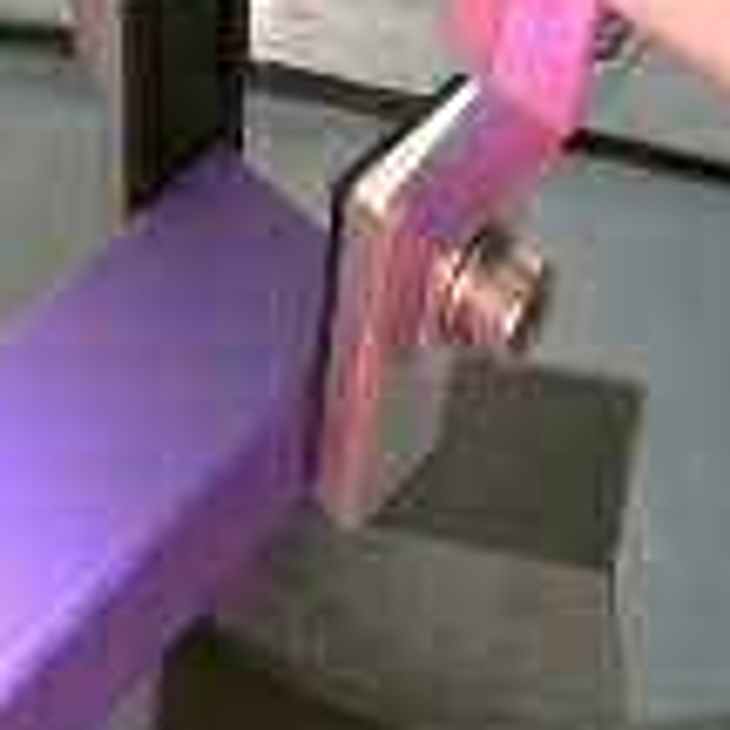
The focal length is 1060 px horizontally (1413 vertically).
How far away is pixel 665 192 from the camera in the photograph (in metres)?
0.417

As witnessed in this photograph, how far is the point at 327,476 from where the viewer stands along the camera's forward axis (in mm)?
155

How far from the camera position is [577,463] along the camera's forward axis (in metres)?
0.303

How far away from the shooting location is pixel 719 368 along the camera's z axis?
1.219 feet

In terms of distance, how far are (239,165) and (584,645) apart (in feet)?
0.555

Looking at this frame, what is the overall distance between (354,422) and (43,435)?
0.041m

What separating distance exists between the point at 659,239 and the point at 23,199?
221 mm

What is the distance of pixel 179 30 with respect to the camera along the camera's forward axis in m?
0.156

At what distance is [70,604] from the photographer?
0.404ft

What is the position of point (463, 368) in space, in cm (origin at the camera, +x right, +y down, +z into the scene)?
(2.6, 0.1, 29.8)

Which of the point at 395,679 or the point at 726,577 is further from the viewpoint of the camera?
the point at 726,577

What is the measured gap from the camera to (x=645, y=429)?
34.9cm

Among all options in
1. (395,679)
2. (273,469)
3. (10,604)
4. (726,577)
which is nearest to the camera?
(10,604)

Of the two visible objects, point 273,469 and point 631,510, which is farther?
point 631,510

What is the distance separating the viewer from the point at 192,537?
13.8cm

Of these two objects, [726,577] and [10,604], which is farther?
[726,577]

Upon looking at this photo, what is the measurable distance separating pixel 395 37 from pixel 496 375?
0.139m

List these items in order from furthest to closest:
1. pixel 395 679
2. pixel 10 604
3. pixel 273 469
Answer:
pixel 395 679
pixel 273 469
pixel 10 604

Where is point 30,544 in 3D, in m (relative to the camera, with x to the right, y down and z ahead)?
(-0.041, 0.016, 0.126)

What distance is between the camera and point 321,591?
0.283 m

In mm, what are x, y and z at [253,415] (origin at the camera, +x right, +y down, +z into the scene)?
(-15, 5, 142)

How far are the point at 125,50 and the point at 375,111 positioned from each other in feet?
0.867

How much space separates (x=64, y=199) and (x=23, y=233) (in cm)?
1.8
